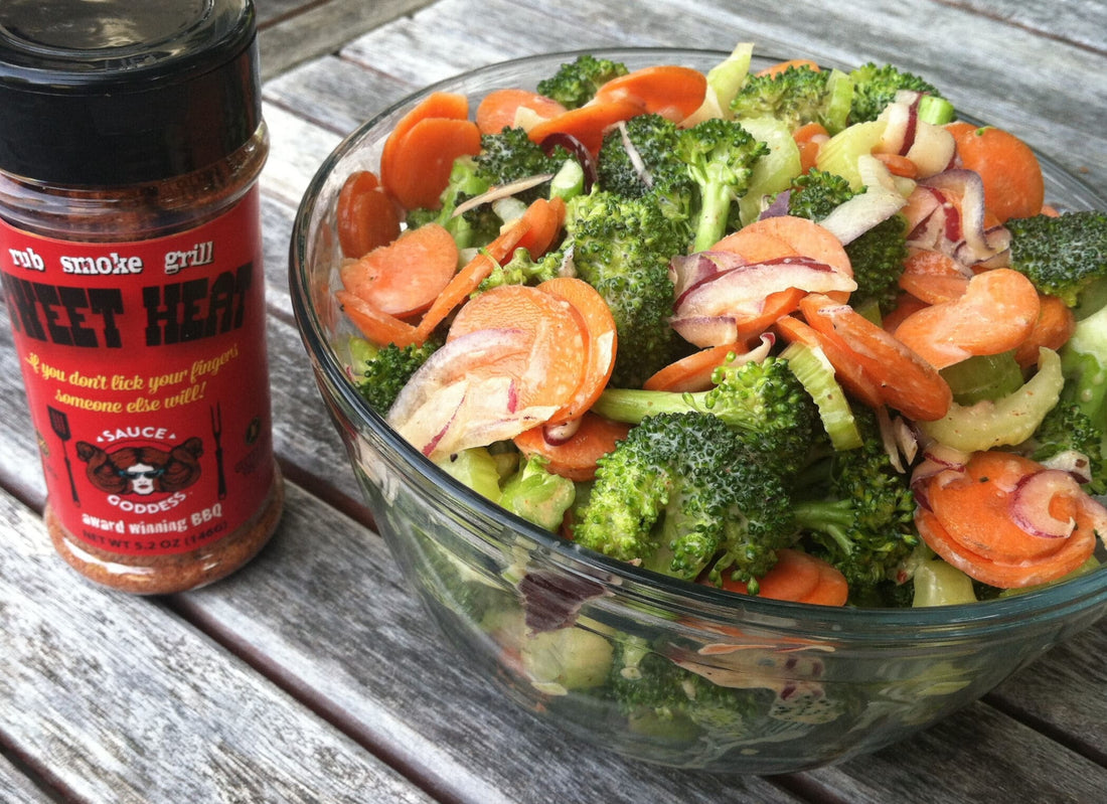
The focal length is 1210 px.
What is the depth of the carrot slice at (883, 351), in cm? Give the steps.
Opposite edges: (806, 296), (944, 415)
Real size ≈ 3.8 cm
Size in the image = √((944 − 806)² + (415 − 296)²) = 182 px
Distance from the camera = focal length × real size ÷ size in the image = 1210 × 3.8 ÷ 182 = 25.3 cm
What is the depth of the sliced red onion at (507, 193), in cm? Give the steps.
Opposite edges: (452, 211), (550, 174)
Real size ≈ 2.7 cm
Size in the image = √((550 − 452)² + (211 − 174)²) = 105 px
Distance from the camera = focal length × real size ÷ size in the image = 1210 × 2.7 ÷ 105 = 31.1 cm
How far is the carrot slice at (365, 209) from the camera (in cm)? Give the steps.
Opposite edges: (360, 171), (360, 257)
Real size ≈ 2.3 cm
Size in the image = 257 − 171 = 86 px
Distance from the camera = focal length × real size ÷ size in the image = 1210 × 2.3 ÷ 86 = 32.4 cm
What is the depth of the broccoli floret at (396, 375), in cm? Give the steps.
Opposite edges: (431, 342), (376, 413)
Real size ≈ 2.0 cm
Size in the image = √((431 − 376)² + (413 − 342)²) = 90 px
Distance from the camera = focal length × real size ÷ size in the image = 1210 × 2.0 ÷ 90 = 26.9 cm
